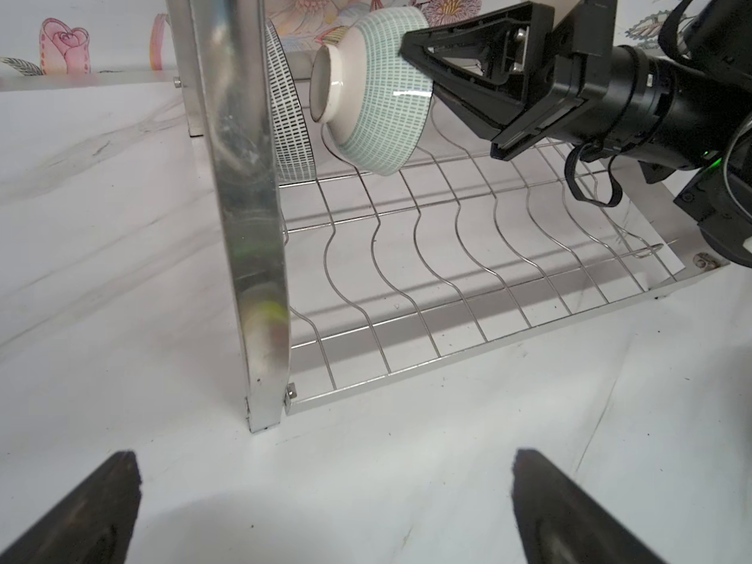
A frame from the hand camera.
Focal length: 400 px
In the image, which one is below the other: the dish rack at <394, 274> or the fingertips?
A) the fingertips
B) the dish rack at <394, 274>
A) the fingertips

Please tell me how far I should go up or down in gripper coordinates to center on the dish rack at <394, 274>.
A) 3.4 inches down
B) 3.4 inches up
A) 3.4 inches down

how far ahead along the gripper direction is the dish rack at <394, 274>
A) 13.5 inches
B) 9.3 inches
B) 9.3 inches

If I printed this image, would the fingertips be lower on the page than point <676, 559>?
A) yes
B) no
B) no

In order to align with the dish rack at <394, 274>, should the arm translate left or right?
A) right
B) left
A) right

